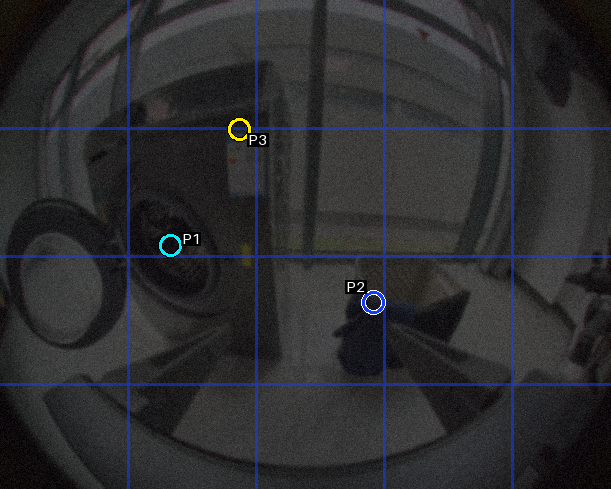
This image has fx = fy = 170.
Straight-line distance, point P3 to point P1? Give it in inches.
23
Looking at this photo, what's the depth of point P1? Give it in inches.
22
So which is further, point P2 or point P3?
point P2
